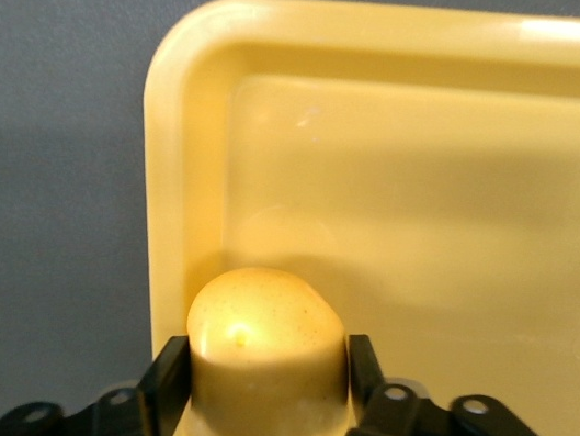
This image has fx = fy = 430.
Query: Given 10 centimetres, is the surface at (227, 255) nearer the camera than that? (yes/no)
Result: no
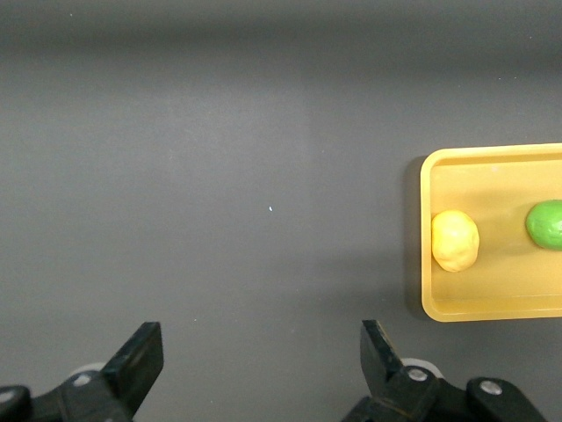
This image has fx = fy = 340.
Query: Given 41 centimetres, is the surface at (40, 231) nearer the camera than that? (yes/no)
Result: no
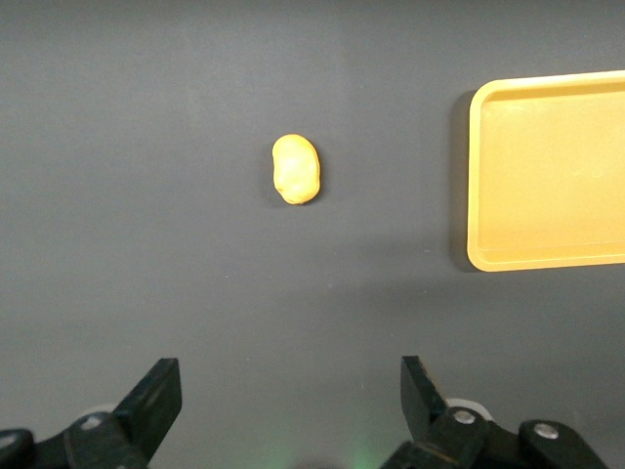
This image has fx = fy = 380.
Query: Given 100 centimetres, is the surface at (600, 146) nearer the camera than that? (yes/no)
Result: yes
